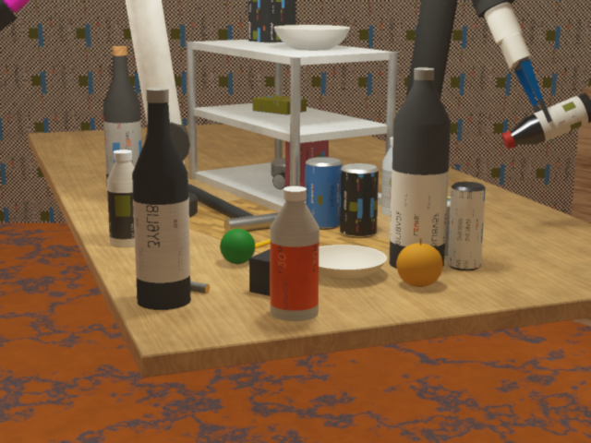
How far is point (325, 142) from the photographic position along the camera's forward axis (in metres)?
1.87

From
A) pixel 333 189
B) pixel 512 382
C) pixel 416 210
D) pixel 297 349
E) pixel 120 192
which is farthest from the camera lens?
pixel 512 382

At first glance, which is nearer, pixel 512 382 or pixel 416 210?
pixel 416 210

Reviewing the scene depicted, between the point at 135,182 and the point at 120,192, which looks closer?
the point at 135,182

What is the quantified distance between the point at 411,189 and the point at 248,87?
3115mm

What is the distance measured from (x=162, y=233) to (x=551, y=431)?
5.424 ft

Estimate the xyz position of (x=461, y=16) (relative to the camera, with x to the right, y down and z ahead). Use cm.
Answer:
(76.7, -95.1, 443.7)

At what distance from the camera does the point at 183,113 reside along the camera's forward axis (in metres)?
4.53

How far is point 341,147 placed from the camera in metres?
2.53

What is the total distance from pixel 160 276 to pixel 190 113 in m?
0.85

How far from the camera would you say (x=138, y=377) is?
2909 mm

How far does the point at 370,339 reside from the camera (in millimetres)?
1273

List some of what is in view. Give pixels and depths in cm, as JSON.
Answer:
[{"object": "can", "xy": [323, 191], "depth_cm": 171.2}]

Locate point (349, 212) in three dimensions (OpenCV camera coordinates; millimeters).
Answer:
(94, -15, 1671)

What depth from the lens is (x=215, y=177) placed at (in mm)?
2087

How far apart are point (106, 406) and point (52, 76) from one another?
220.8 cm

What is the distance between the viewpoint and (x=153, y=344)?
120.5cm

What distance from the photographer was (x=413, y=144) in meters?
1.45
